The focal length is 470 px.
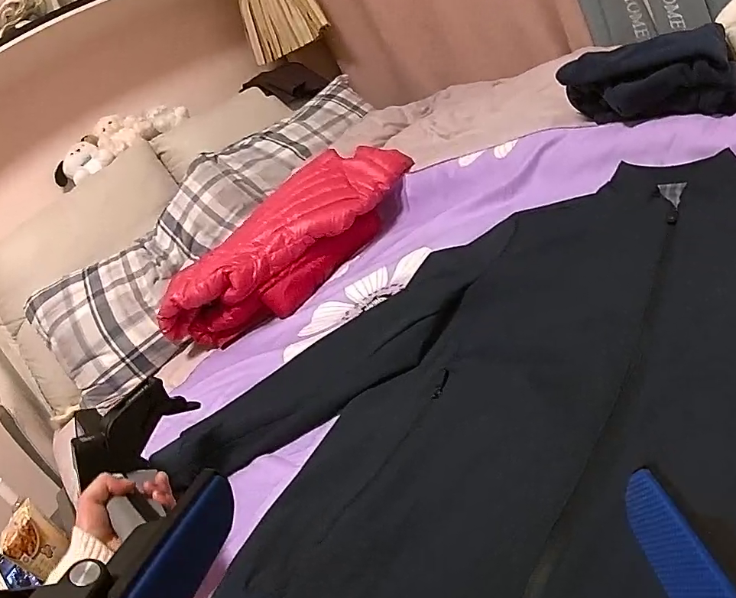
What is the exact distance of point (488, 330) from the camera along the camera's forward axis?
16.56 inches

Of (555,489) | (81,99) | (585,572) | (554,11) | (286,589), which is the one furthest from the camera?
(81,99)

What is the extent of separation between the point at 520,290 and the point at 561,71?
508 millimetres

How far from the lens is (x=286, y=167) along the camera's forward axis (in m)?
1.219

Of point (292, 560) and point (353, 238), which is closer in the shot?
point (292, 560)

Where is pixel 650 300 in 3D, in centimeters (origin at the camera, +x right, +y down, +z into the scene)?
(22.5, -0.2, 33.0)

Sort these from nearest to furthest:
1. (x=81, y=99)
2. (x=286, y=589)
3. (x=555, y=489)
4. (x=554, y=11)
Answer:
(x=555, y=489), (x=286, y=589), (x=554, y=11), (x=81, y=99)

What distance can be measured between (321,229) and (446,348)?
0.439 metres

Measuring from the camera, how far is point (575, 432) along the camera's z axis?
0.276 metres

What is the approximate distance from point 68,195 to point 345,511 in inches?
51.11

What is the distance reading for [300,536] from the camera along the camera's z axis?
32.4 cm

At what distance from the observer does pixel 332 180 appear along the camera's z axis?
35.56 inches

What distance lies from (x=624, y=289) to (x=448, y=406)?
7.14 inches

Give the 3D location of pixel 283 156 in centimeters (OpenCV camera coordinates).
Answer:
(-23.7, -39.0, 124.3)

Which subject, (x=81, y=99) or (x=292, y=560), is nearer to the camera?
(x=292, y=560)

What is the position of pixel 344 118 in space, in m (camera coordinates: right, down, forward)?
(-0.085, -0.554, 1.383)

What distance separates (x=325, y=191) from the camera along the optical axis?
87.8cm

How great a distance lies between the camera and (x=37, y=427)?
0.953m

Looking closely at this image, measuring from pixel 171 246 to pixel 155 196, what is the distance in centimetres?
30.5

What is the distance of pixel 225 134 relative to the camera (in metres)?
1.408

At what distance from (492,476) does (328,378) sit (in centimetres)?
23.0

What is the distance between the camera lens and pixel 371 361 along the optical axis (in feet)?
1.535

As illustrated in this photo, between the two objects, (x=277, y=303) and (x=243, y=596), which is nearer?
(x=243, y=596)
